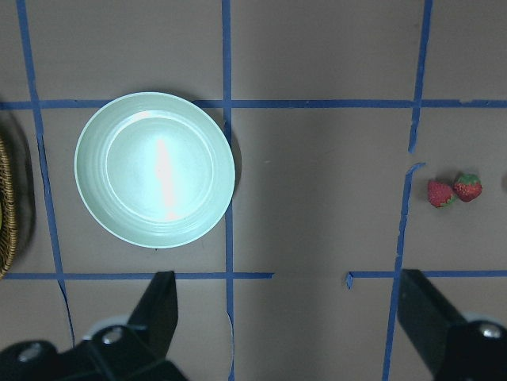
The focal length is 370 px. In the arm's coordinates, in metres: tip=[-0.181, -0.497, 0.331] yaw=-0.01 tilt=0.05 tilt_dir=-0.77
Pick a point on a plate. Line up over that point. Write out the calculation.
Plate: pixel (154, 164)
Spot straight below the gripper: (265, 158)
Gap right in the picture ~ -0.144 m
Gap up in the picture ~ -0.004 m
Picture right, in the arm's axes = (cos(yaw), sin(yaw)) = (cos(-0.01), sin(-0.01)) = (1.000, -0.010)
Picture up, in the arm's axes = (-sin(yaw), cos(yaw)) = (0.010, 1.000)
Move = gap right * picture right + gap up * picture up = -0.144 * (1.000, -0.010) + (-0.004) * (0.010, 1.000) = (-0.144, -0.003) m
New position = tip + move = (-0.181, -0.497) + (-0.144, -0.003) = (-0.325, -0.500) m
Distance to move = sqrt((-0.144)**2 + (-0.003)**2) = 0.144 m
Lined up before the move (within 0.02 m)? 0.144 >= 0.02, so no
